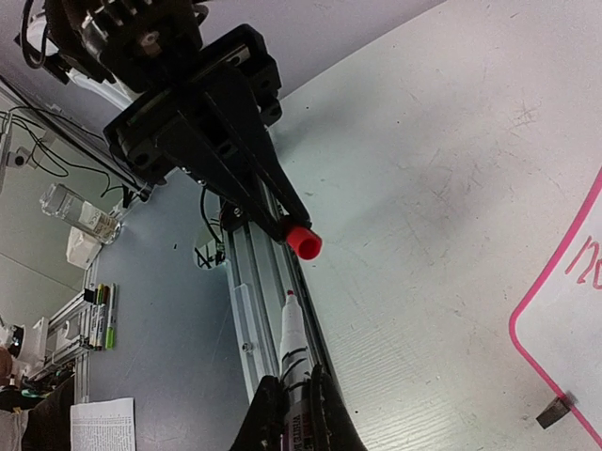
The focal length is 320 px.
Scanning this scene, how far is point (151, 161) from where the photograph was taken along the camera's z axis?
156 mm

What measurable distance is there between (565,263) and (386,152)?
11.12 inches

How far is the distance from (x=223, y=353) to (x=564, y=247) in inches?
14.92

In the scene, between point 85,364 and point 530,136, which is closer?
point 530,136

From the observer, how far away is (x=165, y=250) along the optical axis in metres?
0.567

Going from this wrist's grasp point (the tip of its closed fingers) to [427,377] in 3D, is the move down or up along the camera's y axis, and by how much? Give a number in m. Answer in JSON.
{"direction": "down", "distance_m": 0.087}

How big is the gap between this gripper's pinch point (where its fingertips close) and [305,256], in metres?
0.063

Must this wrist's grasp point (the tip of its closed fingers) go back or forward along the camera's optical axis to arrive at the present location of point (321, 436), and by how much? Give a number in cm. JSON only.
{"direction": "back", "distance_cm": 3.2}

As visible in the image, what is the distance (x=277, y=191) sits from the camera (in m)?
0.148

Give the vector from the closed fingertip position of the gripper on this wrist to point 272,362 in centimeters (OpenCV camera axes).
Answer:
(-2.6, 10.0, 24.3)

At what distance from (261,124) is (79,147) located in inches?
24.92

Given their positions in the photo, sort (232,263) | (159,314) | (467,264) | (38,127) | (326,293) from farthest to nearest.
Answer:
(38,127)
(159,314)
(232,263)
(326,293)
(467,264)

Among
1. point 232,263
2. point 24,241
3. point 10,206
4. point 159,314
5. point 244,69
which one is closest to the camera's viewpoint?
point 244,69

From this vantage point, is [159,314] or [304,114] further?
[304,114]

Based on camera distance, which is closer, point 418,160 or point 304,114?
point 418,160

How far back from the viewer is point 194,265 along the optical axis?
498 mm

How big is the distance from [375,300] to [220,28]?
51.1 cm

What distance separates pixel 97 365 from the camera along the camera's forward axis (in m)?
0.536

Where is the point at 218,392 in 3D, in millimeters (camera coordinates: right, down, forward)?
(-93, 207, 360)

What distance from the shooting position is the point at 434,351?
0.265 m

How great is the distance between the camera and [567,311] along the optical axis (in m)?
0.157

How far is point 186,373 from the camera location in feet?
1.321

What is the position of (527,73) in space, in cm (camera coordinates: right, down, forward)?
(32.0, -20.9, 33.1)

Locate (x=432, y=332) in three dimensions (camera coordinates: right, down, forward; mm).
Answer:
(130, 100, 275)

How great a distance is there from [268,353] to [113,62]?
0.330 meters

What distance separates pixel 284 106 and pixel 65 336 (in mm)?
748

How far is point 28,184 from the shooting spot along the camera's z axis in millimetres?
1229
